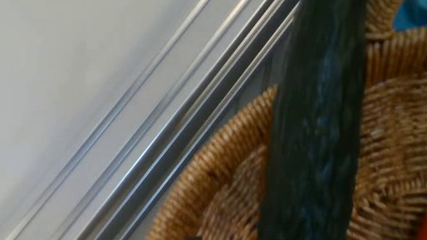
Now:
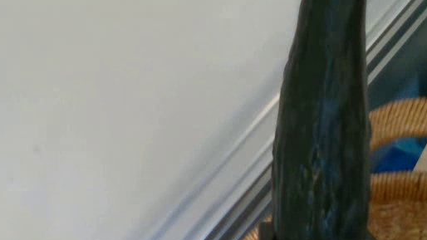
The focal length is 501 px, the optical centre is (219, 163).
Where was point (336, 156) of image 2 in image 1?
moved
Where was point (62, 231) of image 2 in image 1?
out of view
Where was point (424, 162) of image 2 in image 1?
out of view
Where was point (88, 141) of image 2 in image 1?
out of view
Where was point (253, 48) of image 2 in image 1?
out of view
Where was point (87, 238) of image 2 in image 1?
out of view
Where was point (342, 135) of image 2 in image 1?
moved
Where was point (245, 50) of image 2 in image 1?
out of view
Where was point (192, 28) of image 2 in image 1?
out of view
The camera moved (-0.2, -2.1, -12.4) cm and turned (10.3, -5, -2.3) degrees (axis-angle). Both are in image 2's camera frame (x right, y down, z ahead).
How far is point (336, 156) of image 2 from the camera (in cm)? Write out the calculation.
Same point in image 1: it moved, so can't triangulate
Estimated depth ~ 13.0 cm
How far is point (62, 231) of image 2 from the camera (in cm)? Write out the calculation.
Same point in image 1: out of view, so can't triangulate
Estimated depth ~ 45.0 cm
